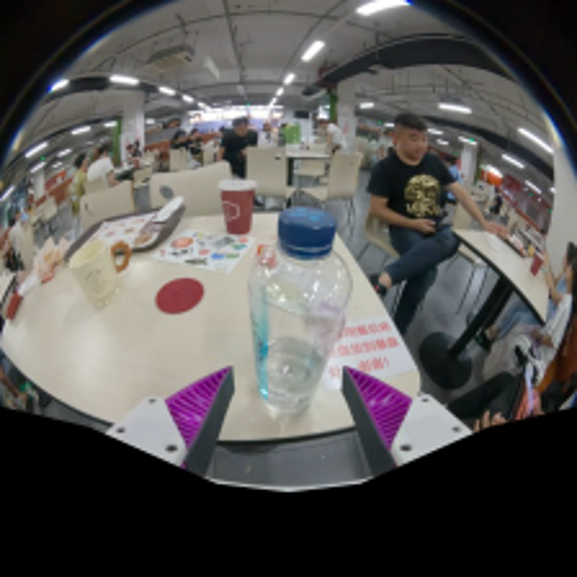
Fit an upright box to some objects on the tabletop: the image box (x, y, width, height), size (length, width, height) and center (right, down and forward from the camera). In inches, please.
1. clear plastic bottle: [250, 206, 103, 206], [2.1, 1.5, 8.1], [0.1, 2.0, 6.6] in

